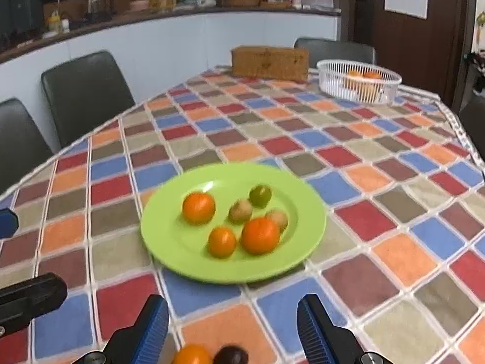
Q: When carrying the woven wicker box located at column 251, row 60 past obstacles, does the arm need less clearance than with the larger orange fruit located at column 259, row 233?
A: no
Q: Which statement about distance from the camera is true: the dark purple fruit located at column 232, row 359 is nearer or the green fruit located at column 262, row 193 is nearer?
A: the dark purple fruit is nearer
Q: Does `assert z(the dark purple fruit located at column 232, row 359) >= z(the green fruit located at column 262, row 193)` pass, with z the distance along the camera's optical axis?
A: no
